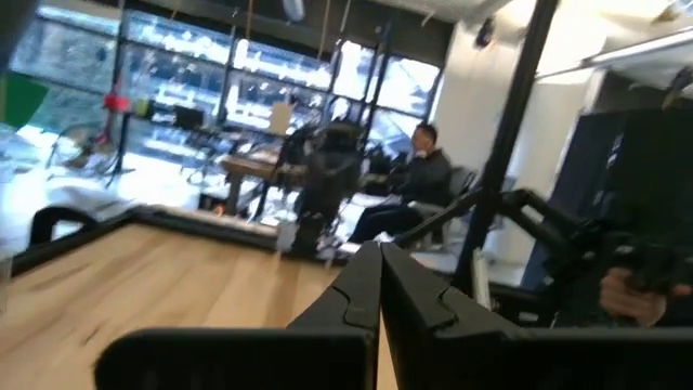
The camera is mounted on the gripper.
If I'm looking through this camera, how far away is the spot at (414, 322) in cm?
It's roughly 7 cm from the lens.
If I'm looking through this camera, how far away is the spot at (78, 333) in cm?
It's roughly 38 cm from the lens.
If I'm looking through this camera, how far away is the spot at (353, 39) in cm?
It's roughly 417 cm from the lens.
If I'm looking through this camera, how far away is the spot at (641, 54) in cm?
It's roughly 329 cm from the lens.
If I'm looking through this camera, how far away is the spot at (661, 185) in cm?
It's roughly 203 cm from the lens.
